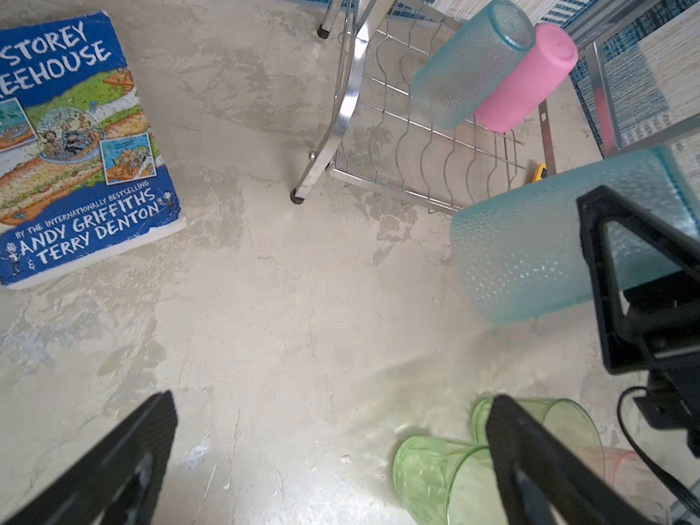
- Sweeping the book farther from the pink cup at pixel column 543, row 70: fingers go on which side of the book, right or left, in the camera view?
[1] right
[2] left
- 1
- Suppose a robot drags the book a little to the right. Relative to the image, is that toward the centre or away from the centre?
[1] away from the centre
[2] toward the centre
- 2
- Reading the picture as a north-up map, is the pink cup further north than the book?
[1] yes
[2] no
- 1
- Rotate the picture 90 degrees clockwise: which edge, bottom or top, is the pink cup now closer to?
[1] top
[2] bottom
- 2
